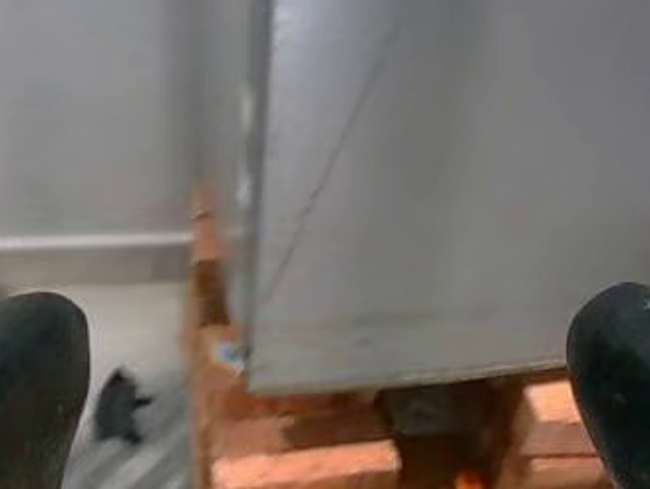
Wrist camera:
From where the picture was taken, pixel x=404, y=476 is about 1024 mm away.
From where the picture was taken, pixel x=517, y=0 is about 631 mm away.
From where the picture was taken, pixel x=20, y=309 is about 89 mm away.
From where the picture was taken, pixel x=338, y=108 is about 654 mm away.
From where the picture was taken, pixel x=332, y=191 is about 703 mm away.
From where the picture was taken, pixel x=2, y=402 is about 70 mm away.
